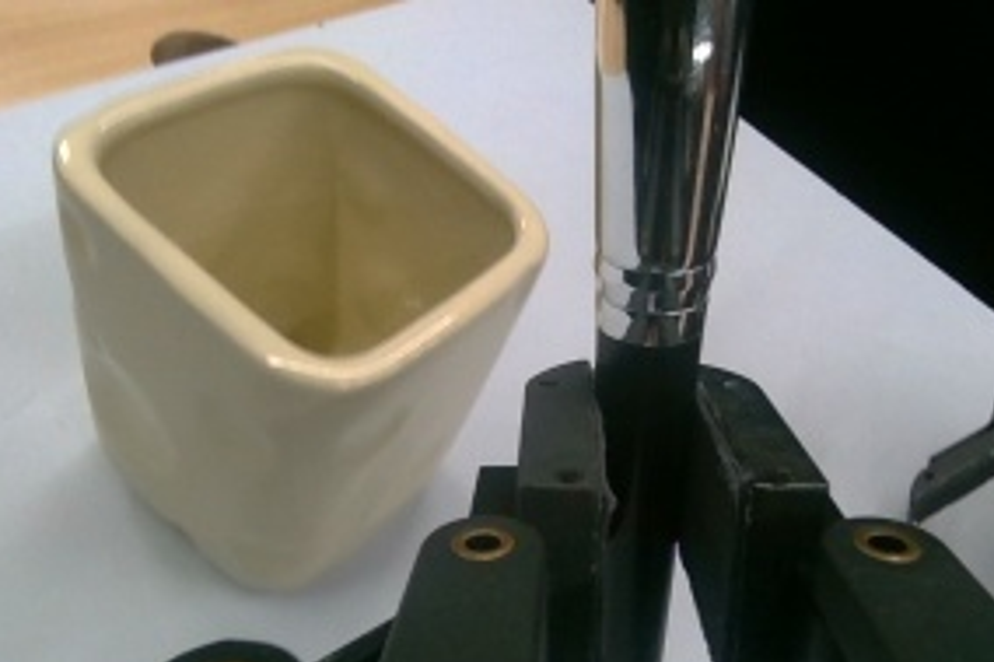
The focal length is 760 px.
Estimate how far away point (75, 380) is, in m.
0.227
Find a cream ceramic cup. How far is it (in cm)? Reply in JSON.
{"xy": [292, 295], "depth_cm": 23.0}
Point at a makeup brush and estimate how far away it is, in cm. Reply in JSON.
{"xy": [659, 264], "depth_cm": 8.5}
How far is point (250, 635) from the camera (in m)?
0.205
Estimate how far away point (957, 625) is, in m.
0.061
